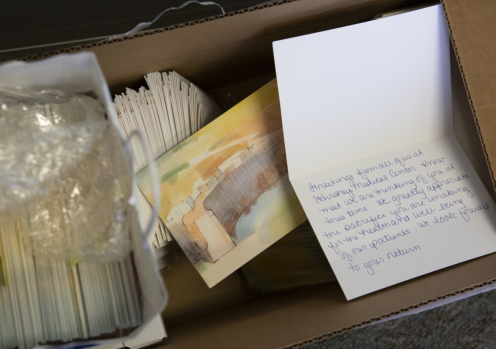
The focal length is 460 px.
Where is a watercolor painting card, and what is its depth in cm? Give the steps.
Position in the image: (228, 188)
Opposite edges: (199, 271), (273, 80)
Size in pixels = sqrt((273 - 199)**2 + (271 - 80)**2) = 205 px
Physical size ~ 16.3 cm
Depth = focal length * physical size / size in pixels = 460 * 16.3 / 205 = 36.6 cm
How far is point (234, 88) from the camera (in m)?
0.45
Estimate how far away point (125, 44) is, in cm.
31.8
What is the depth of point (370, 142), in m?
0.37
